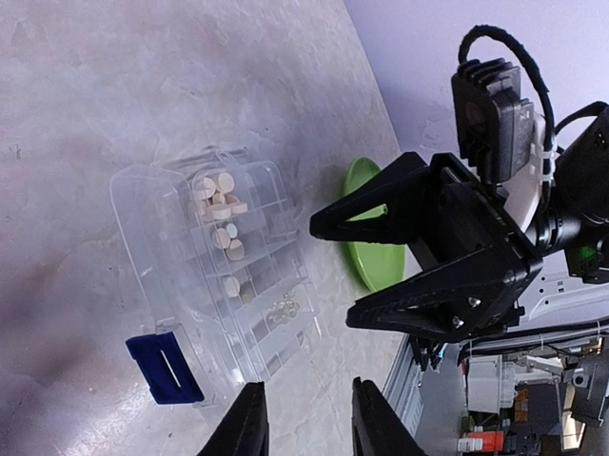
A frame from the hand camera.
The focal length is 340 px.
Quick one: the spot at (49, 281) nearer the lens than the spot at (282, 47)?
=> yes
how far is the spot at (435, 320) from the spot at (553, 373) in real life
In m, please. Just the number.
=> 1.250
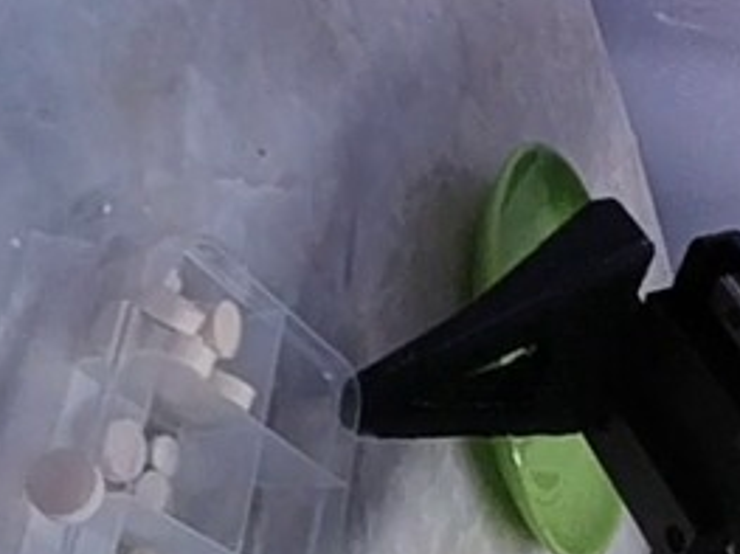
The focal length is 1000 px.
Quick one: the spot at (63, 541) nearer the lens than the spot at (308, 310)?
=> yes
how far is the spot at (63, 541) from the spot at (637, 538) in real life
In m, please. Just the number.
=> 0.359
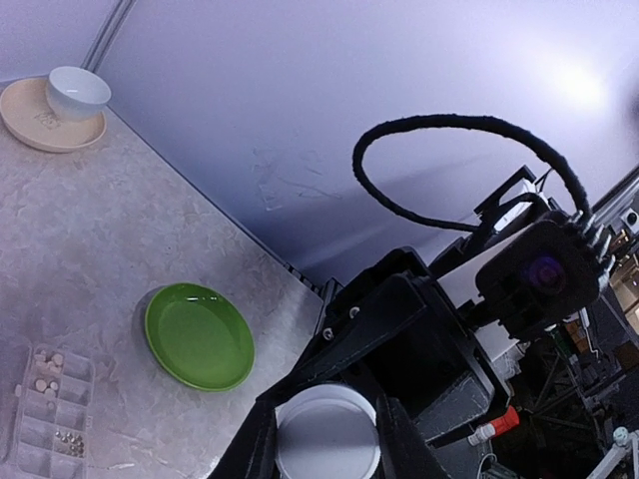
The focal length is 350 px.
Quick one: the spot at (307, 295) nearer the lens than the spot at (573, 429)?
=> yes
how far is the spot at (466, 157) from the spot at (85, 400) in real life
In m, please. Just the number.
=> 0.670
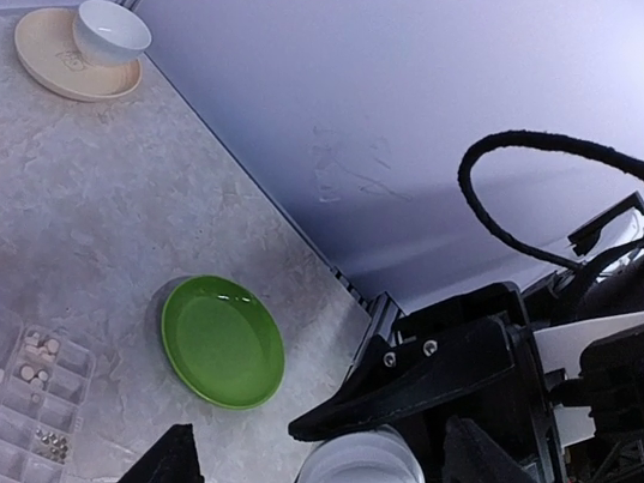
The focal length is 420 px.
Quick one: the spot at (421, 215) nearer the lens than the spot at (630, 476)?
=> yes
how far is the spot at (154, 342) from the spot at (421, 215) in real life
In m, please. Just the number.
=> 0.457
